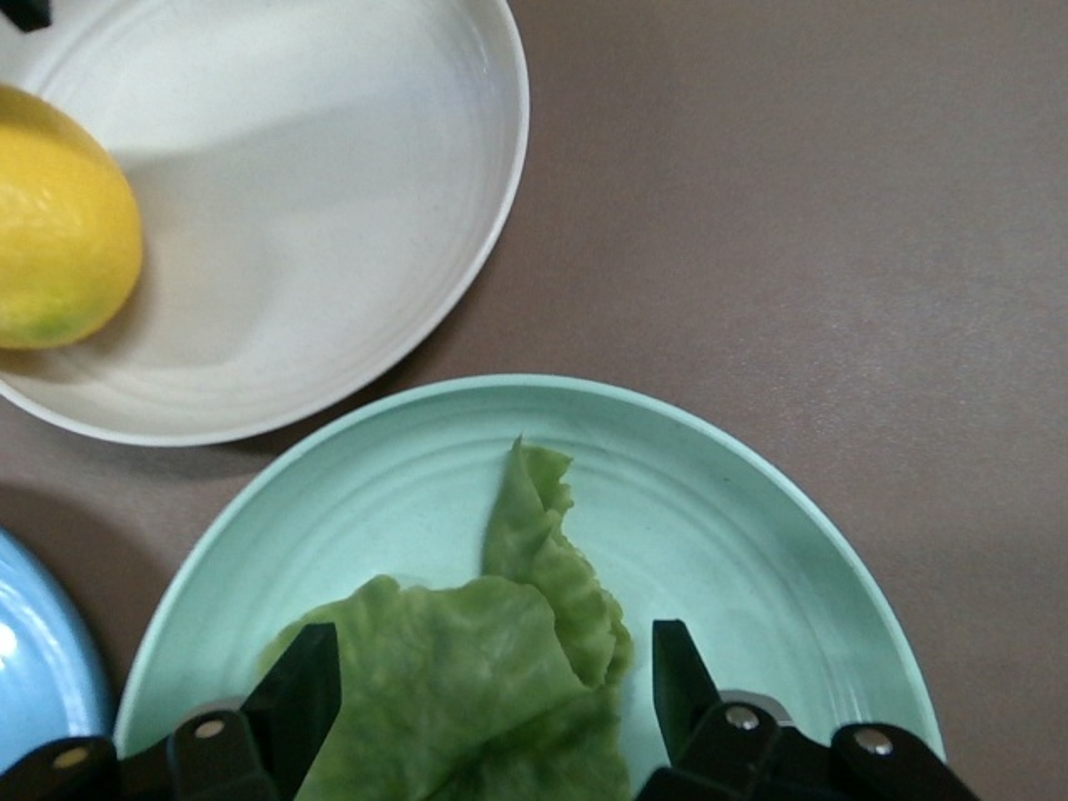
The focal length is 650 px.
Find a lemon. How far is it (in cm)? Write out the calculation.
Location: (69, 204)
Edges: (71, 120), (71, 341)
Span in pixels = 341 - 120 = 221 px
Physical span: about 5.8 cm
Distance from the camera = focal length * physical span / span in pixels = 650 * 5.8 / 221 = 17.1 cm
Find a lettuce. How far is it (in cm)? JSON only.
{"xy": [479, 685], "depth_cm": 15.9}
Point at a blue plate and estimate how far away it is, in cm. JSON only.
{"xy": [54, 685], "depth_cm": 17.9}
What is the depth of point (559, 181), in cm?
20.8
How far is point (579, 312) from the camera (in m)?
0.20
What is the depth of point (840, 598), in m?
0.15
